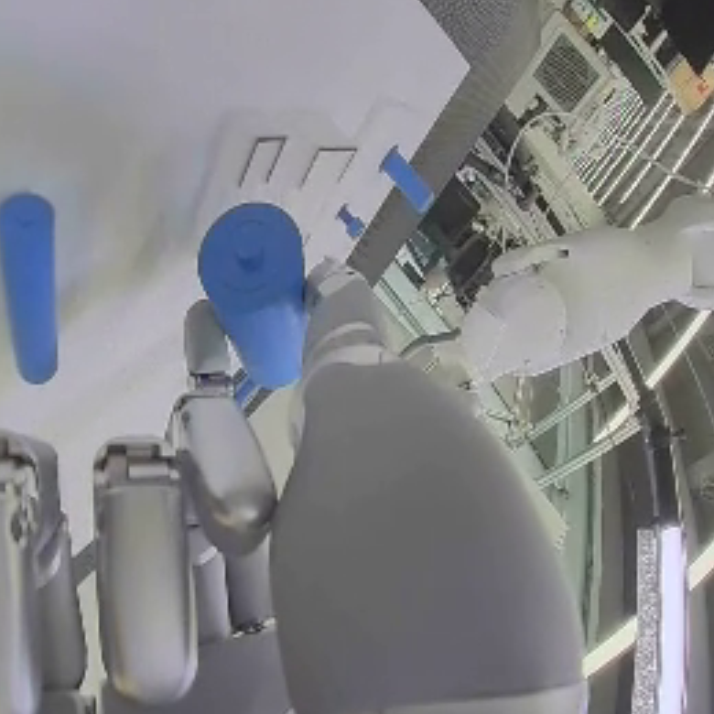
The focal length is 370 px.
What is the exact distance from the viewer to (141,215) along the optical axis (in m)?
0.111

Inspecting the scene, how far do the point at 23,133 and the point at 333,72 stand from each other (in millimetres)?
130

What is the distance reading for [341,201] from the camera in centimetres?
26.0

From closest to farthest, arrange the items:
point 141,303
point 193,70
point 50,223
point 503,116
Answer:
1. point 50,223
2. point 193,70
3. point 141,303
4. point 503,116

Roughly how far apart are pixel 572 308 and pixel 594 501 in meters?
2.220

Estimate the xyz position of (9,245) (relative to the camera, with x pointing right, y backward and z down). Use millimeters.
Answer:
(-79, -60, -24)

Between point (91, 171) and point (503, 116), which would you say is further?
point (503, 116)

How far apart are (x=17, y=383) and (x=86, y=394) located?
4.6cm

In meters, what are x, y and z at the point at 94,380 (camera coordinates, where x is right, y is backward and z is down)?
(-0.120, -0.143, 0.006)

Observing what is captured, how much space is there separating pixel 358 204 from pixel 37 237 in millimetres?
260

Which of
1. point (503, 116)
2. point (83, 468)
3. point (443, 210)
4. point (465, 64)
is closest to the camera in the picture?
point (83, 468)

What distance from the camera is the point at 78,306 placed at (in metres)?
0.107

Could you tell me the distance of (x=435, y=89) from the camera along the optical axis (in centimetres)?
27.2

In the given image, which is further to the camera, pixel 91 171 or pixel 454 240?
pixel 454 240

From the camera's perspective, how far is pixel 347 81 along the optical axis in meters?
0.166

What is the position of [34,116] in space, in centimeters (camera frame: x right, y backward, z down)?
(-7.0, -5.7, -4.7)

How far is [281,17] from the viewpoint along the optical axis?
0.347 feet

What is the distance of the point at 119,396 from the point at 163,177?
111 mm

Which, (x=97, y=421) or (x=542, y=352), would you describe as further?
(x=542, y=352)

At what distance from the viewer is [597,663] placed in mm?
1403

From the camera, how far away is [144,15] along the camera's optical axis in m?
0.067

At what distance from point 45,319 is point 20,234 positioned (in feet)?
0.078

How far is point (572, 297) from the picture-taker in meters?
0.385
